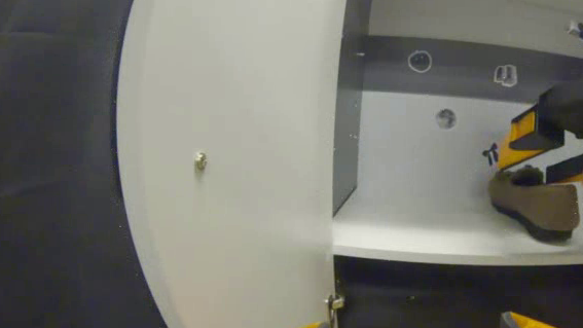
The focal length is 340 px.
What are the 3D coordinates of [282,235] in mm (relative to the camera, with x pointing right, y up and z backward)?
(-9, -62, -249)

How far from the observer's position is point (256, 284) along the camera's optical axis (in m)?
0.21

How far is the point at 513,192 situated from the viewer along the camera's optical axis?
39.0cm

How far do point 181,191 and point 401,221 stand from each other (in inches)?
14.50

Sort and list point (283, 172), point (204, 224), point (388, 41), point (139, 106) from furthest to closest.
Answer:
point (388, 41), point (283, 172), point (204, 224), point (139, 106)

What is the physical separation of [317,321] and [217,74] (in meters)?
0.31

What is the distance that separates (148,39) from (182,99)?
0.04 m

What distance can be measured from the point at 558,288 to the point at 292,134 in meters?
0.62

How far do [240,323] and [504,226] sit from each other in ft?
1.27

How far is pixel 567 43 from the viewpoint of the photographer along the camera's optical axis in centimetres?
39.2

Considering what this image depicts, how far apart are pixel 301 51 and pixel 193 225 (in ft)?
0.55

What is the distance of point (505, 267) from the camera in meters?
0.54

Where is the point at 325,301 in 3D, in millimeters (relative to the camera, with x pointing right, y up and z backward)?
(30, -189, -369)

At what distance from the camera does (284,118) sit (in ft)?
0.77

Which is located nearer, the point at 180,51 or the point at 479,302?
the point at 180,51

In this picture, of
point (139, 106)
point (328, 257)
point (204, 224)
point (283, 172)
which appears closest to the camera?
point (139, 106)

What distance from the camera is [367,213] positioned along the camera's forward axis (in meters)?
0.47

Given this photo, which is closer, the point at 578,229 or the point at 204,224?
the point at 204,224

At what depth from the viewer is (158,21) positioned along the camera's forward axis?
108mm

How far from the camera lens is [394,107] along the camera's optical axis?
21.39 inches

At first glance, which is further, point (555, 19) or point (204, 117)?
point (555, 19)

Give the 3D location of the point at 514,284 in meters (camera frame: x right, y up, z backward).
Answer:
(0.422, -0.286, -0.502)

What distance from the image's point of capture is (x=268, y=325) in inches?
8.79
